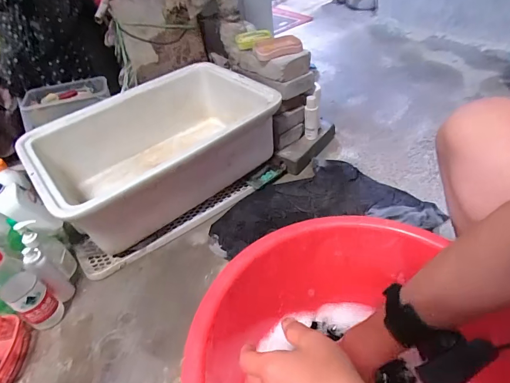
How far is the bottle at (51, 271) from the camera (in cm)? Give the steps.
Opposite edges: (23, 250), (73, 297)
Physical span ≈ 14.2 cm
Span in the image = √((73 - 23)² + (297 - 250)²) = 69 px
Focal length ≈ 340 px
Distance = focal length × physical span / span in the image = 340 × 14.2 / 69 = 70.0 cm
